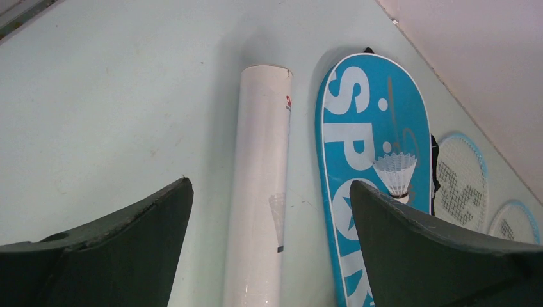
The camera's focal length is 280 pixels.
- To have a horizontal scan of the image reach the long white tube only after the white shuttlecock, should it begin at the right or left edge?
= right
- Supposing the image were spun a quarter turn twice, would the long white tube lie to the right or left of the white shuttlecock?
= right
